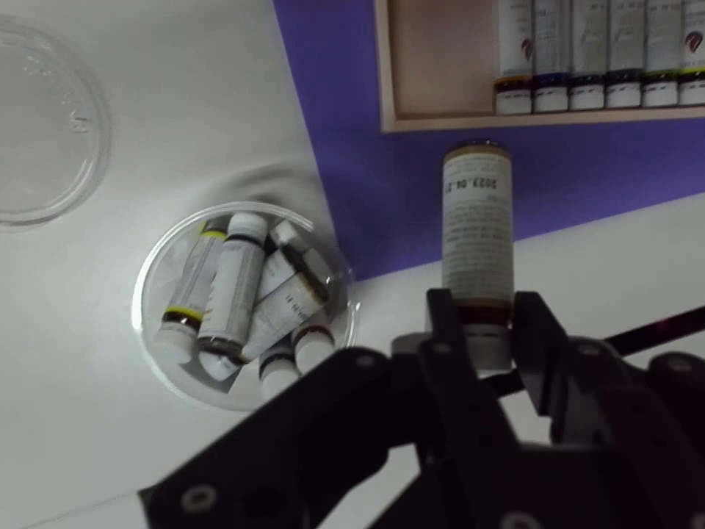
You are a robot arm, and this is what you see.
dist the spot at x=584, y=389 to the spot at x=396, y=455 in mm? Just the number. 312
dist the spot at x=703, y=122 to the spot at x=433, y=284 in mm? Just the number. 217
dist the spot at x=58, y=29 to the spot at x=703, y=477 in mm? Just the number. 380
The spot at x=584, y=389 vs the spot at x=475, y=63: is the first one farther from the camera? no
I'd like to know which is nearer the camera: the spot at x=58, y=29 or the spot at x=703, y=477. spot at x=703, y=477
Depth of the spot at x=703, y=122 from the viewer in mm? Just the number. 356
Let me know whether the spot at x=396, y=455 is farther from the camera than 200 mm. yes
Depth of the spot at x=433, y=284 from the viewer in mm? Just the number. 372
